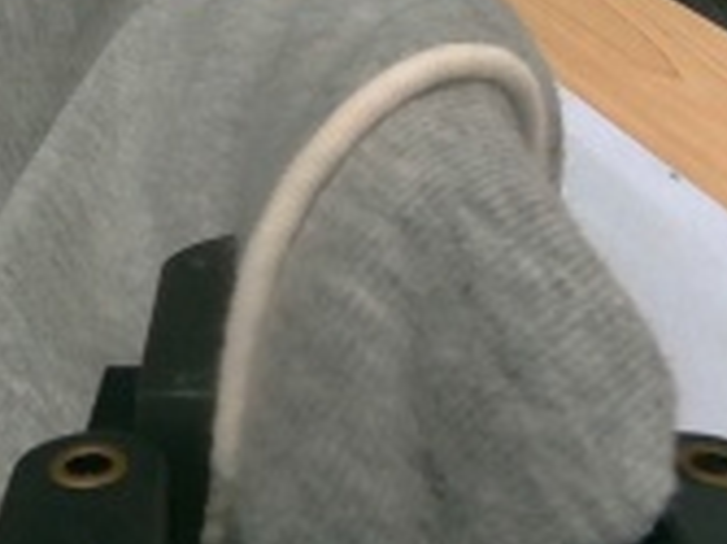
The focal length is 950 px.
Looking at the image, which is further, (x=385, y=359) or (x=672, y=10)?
(x=672, y=10)

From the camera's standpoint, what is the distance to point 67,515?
0.210 feet

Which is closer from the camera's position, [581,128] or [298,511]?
[298,511]

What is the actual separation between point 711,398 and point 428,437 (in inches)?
10.10

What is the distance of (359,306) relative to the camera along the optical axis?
74 millimetres

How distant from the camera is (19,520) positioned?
2.49 inches

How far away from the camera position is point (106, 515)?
2.54 inches

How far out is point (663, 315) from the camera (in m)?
0.326

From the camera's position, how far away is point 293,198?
0.254 feet

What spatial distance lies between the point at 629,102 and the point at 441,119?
1.195 ft

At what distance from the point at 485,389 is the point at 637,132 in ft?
1.181

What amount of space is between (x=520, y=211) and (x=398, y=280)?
10 mm

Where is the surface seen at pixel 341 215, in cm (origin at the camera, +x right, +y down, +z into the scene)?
(-0.2, -0.5, 7.6)

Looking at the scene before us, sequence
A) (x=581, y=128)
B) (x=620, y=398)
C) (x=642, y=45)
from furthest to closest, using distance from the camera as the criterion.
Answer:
(x=642, y=45), (x=581, y=128), (x=620, y=398)

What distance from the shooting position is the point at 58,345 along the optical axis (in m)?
0.128

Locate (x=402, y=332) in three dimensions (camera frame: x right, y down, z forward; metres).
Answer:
(0.003, 0.005, 0.073)

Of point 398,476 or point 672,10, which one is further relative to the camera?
point 672,10

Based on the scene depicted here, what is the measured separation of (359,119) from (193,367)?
0.025 metres

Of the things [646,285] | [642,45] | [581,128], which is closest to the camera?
[646,285]

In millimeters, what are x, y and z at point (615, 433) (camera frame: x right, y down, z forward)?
(17, 11, 69)

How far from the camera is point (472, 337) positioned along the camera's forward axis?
0.235 feet

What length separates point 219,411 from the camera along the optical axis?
0.077 m

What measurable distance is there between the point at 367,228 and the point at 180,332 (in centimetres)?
2.0
